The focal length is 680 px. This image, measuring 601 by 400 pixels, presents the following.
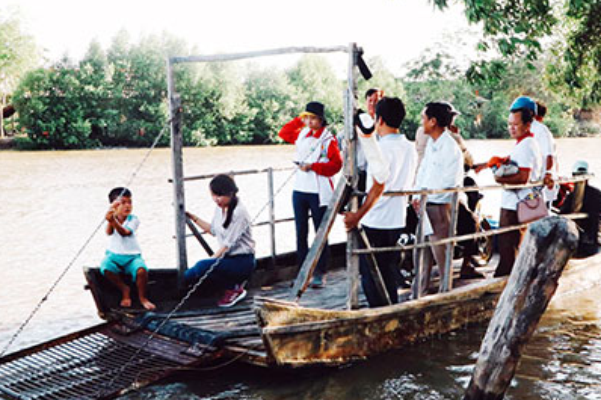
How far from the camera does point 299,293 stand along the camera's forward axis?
6050 millimetres

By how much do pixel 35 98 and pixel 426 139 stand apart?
4983cm

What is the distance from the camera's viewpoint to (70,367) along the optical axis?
6153 millimetres

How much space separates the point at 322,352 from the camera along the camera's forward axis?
6096mm

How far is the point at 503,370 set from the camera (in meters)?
5.15

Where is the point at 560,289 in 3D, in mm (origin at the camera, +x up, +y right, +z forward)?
(-1197, 3492, 8878)

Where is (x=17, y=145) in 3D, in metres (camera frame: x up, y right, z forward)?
(4.01, -20.72, 51.47)

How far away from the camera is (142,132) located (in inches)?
2112

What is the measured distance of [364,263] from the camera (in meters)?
6.51

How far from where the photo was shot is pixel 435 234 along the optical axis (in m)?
7.16

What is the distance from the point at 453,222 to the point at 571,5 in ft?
7.86

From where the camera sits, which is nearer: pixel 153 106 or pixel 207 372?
pixel 207 372

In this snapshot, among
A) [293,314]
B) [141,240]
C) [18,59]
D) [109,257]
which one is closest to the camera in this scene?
[293,314]

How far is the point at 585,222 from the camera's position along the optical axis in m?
9.28

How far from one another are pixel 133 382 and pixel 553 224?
140 inches

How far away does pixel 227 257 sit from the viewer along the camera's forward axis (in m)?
6.98

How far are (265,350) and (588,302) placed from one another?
217 inches

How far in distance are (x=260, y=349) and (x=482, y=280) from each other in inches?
139

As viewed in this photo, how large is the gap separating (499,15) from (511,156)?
179 centimetres

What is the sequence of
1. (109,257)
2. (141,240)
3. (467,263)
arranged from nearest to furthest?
(109,257), (467,263), (141,240)

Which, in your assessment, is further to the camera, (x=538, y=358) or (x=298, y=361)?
(x=538, y=358)

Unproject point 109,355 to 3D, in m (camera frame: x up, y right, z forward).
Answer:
(-1.40, -1.71, 6.27)

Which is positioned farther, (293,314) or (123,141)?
(123,141)
